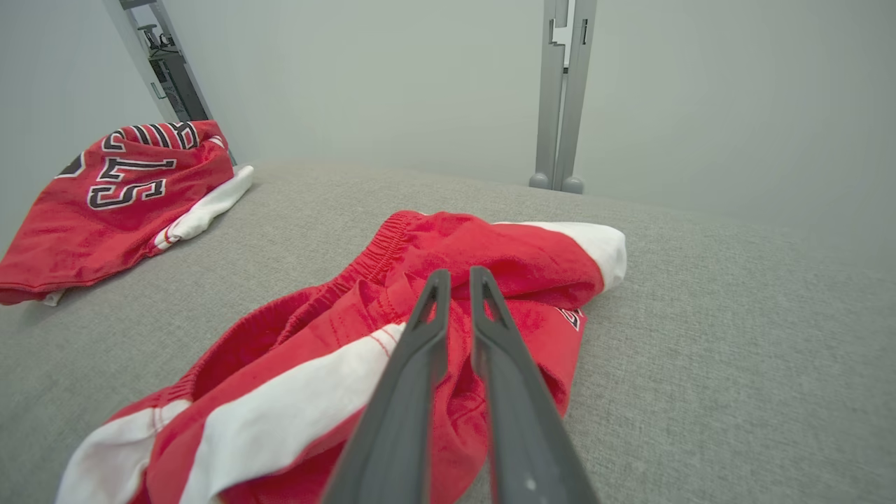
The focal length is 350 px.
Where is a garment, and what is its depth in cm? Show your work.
Pixel: (144, 187)
Edge pixels: (83, 151), (138, 261)
Size in the image = √((138 − 83)² + (261 − 151)²) = 123 px
Physical size ≈ 11.5 cm
Distance = focal length × physical size / size in the image = 350 × 11.5 / 123 = 32.7 cm
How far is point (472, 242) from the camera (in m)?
0.183
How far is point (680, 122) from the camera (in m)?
0.531
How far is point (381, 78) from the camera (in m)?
0.716
